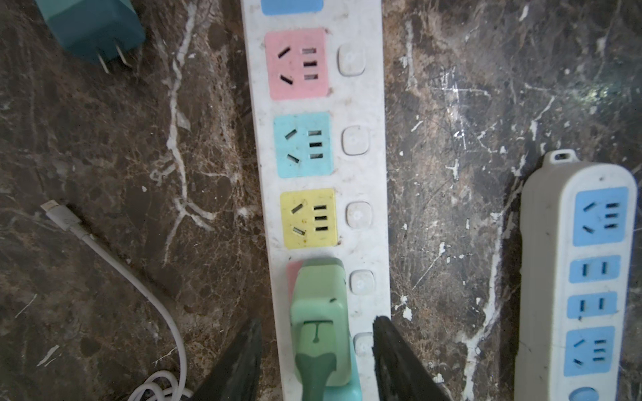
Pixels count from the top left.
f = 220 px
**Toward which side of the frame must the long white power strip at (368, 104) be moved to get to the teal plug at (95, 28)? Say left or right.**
left

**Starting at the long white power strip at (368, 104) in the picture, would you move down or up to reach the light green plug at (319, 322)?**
down

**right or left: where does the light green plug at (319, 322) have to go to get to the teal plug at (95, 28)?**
left

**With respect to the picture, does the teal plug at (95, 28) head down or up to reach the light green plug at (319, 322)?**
down

